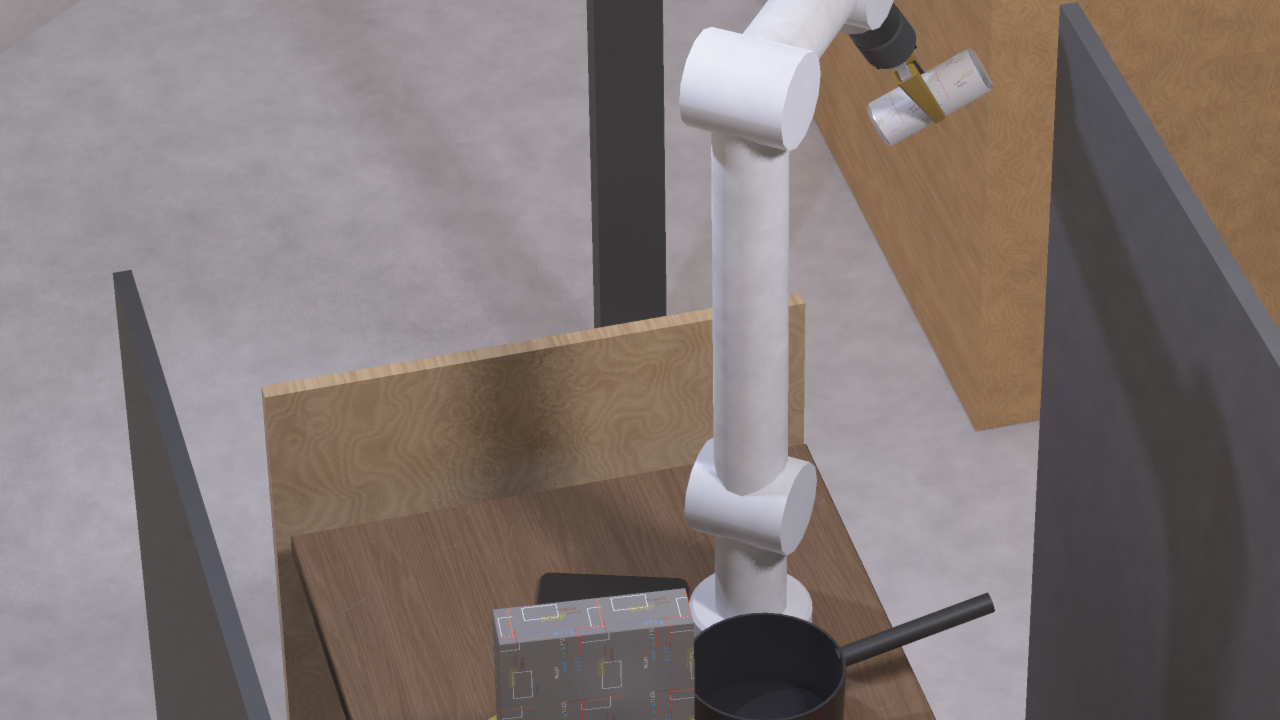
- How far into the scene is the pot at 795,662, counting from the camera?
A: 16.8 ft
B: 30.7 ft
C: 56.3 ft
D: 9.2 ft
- A
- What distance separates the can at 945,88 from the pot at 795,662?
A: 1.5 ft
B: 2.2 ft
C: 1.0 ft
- B
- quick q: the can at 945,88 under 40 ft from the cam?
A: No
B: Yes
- B
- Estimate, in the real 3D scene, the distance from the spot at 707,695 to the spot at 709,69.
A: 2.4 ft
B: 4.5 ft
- A
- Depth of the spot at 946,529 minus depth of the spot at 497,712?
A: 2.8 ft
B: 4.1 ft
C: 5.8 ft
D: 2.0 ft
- C
